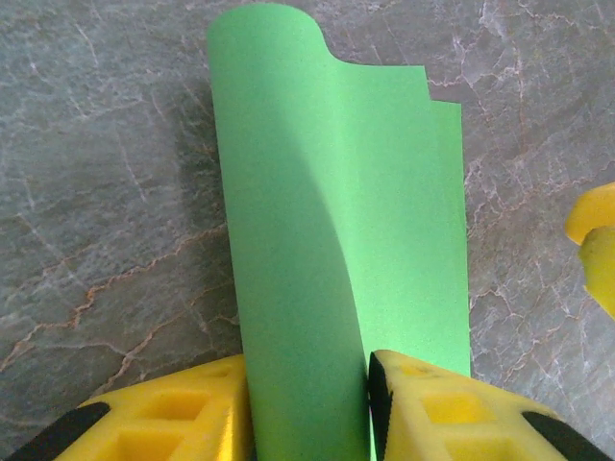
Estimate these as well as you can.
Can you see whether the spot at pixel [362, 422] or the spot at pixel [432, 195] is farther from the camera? That would be the spot at pixel [432, 195].
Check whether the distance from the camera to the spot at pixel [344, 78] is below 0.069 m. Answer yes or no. no
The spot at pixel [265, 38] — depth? Estimated at 0.071 m.
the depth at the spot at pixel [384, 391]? Maybe 0.076 m.
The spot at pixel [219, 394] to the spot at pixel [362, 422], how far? Estimated: 0.032 m.
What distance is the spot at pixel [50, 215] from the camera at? It's about 0.075 m away.
